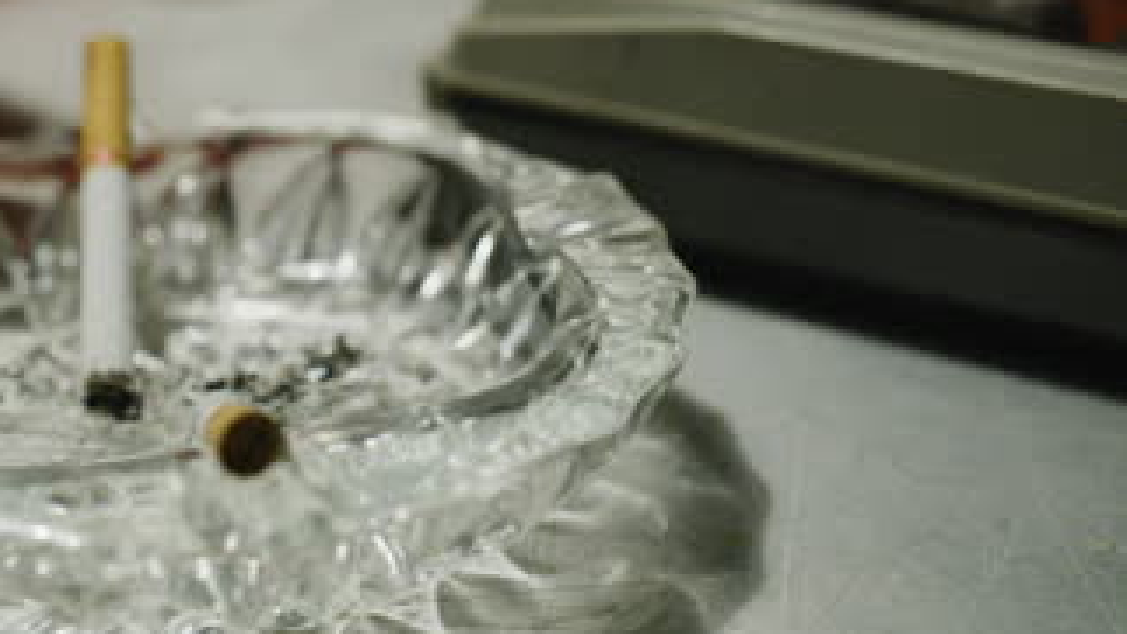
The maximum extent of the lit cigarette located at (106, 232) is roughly 2.6 inches.
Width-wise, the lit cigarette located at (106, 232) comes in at 0.3 inches.
